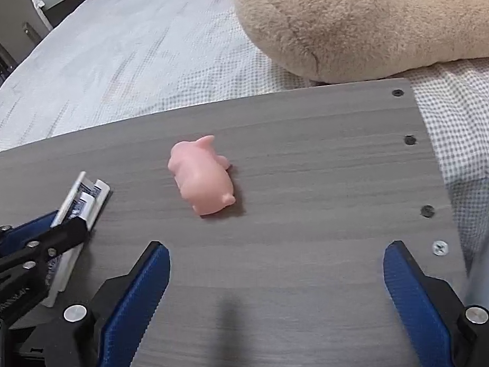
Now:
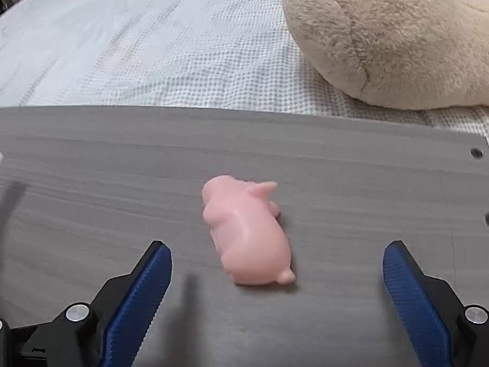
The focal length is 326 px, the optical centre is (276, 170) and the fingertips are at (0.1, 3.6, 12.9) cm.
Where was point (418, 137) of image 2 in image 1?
[346, 91]
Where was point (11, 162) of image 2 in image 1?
[32, 186]
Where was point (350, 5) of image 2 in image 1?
[283, 4]
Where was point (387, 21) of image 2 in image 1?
[315, 8]
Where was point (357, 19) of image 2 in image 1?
[291, 13]
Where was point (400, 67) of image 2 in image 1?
[339, 44]
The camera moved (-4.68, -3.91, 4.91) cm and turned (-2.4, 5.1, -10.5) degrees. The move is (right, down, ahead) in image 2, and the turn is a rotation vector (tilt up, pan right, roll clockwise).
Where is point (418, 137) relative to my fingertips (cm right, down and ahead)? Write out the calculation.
In image 1: (346, 91)
Lens distortion: too large to triangulate
Estimated depth ~ 18.2 cm
Right of the camera ~ 8.5 cm
Down from the camera ~ -1.9 cm
Offset = (right, down, depth) - fingertips = (8.5, -1.9, 18.2) - (0.1, 3.6, 12.9) = (8.4, -5.5, 5.3) cm
Would the fingertips close on that exact spot? no
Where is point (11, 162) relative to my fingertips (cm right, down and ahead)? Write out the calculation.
In image 1: (32, 186)
Lens distortion: too large to triangulate
Estimated depth ~ 18.3 cm
Right of the camera ~ -19.8 cm
Down from the camera ~ -0.6 cm
Offset = (right, down, depth) - fingertips = (-19.8, -0.6, 18.3) - (0.1, 3.6, 12.9) = (-19.9, -4.2, 5.4) cm
Would the fingertips close on that exact spot? no
